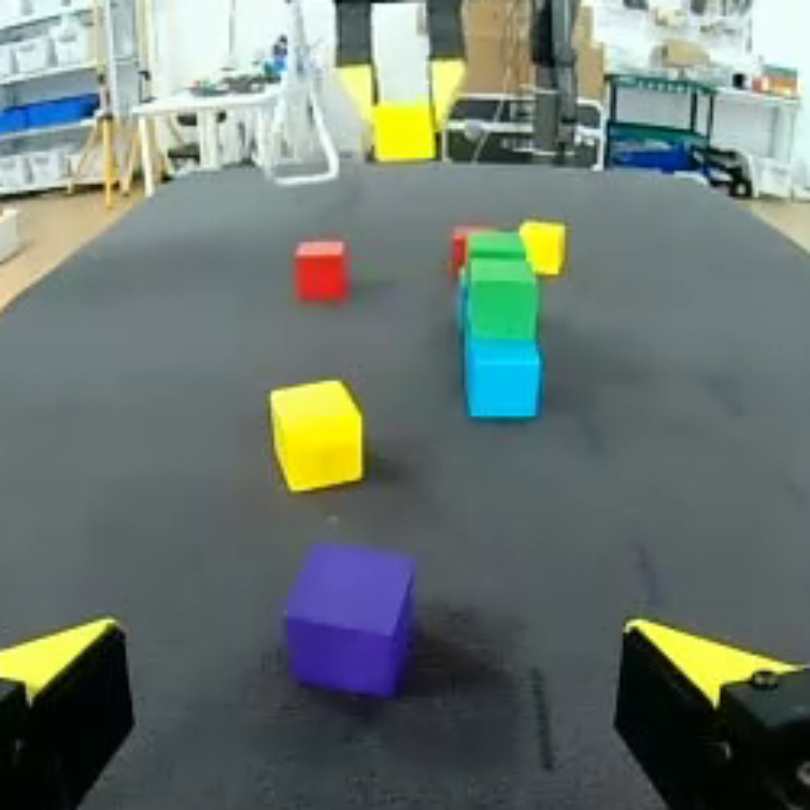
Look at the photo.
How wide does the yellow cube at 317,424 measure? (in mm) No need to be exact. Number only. 32
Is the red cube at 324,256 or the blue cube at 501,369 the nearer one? blue cube
